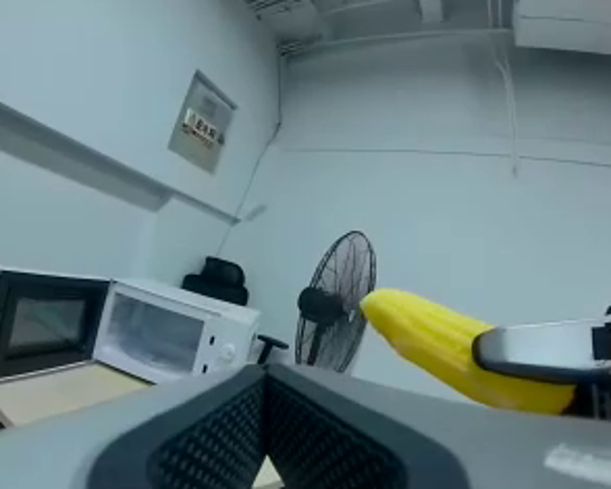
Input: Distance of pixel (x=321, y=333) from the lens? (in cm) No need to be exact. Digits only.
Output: 158
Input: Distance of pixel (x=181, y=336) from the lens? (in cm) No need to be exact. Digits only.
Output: 106
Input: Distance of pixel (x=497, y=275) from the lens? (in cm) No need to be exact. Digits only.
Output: 168
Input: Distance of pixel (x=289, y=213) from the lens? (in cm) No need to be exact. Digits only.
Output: 229
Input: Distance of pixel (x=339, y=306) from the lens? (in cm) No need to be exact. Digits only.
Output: 153
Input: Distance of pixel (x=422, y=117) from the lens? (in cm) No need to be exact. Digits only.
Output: 201
